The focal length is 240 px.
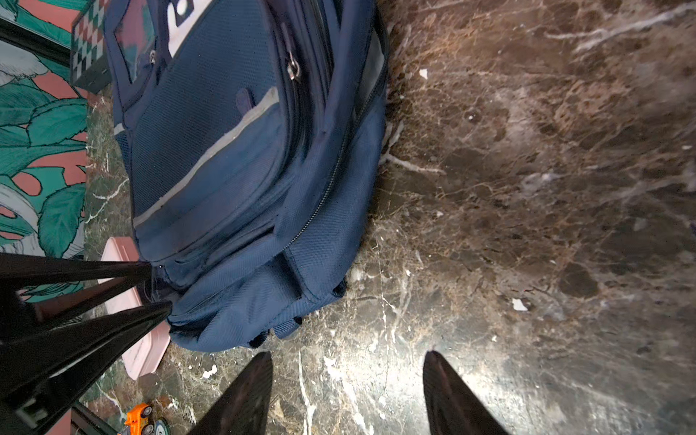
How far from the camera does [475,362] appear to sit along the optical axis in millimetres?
153

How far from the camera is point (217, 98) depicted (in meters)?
0.198

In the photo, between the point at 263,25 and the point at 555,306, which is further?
the point at 263,25

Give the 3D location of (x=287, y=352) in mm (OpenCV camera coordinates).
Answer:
(-54, 114, 230)

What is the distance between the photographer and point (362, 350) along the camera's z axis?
0.192 m

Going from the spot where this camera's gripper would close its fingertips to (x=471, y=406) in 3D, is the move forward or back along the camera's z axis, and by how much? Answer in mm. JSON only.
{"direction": "back", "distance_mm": 31}

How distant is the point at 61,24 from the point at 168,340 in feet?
2.115

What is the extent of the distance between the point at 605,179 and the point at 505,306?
81 mm

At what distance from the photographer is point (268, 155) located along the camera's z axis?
0.169 m

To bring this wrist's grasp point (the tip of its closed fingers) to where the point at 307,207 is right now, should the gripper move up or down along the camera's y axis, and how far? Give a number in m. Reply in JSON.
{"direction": "up", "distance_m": 0.060}

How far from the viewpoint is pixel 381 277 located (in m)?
0.187

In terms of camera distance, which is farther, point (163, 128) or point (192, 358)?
point (192, 358)

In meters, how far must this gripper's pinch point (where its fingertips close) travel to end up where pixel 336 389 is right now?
0.132

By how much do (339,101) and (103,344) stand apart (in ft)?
0.612

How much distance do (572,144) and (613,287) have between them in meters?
0.072

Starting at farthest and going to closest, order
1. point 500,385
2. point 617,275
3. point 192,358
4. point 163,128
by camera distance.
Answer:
point 192,358, point 163,128, point 500,385, point 617,275

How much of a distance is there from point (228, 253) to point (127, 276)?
0.241 feet

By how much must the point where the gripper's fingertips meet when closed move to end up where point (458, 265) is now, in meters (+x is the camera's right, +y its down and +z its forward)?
(0.074, -0.025, 0.065)

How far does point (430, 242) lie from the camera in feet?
0.557

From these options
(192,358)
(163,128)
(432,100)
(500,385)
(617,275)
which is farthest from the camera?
(192,358)

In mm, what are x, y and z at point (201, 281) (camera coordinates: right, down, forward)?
(-117, 44, 198)

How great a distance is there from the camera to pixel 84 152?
0.574m

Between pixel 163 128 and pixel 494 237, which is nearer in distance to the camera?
pixel 494 237

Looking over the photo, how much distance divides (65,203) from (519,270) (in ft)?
2.728

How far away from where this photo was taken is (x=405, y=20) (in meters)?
0.185

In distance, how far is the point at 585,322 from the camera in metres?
0.128

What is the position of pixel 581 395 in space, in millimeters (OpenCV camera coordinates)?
(125, 84, 128)
